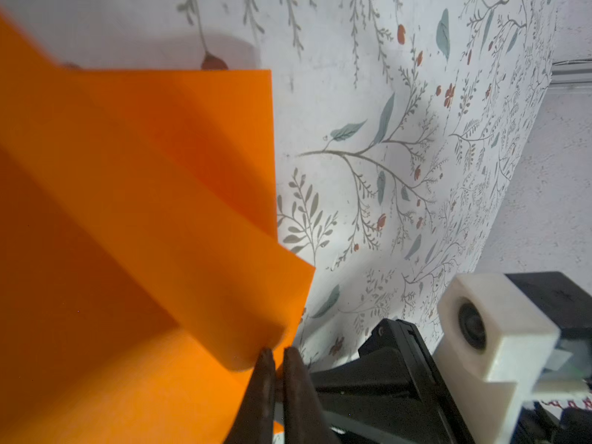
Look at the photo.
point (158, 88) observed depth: 62 millimetres
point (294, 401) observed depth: 68 millimetres
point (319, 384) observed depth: 136 millimetres
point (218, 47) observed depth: 72 millimetres
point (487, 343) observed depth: 99 millimetres
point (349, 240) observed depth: 159 millimetres
